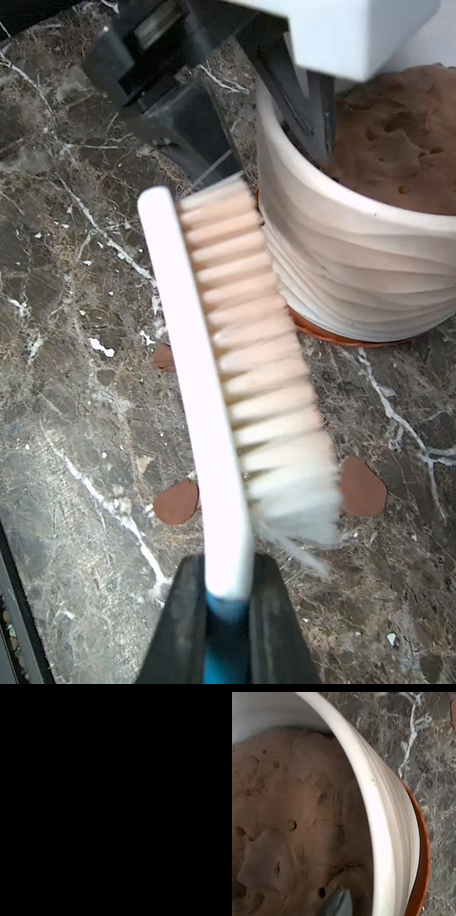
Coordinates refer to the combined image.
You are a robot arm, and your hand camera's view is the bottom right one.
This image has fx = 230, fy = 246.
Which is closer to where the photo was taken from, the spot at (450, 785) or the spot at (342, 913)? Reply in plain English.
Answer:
The spot at (342, 913) is closer to the camera.
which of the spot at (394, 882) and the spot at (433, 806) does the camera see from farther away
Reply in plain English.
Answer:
Looks like the spot at (433, 806).
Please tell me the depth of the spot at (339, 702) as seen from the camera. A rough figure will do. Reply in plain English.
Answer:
About 0.31 m from the camera.
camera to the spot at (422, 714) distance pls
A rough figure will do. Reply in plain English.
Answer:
0.26 m, roughly.
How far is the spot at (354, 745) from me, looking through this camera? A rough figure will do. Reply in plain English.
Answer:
It's 0.10 m away.
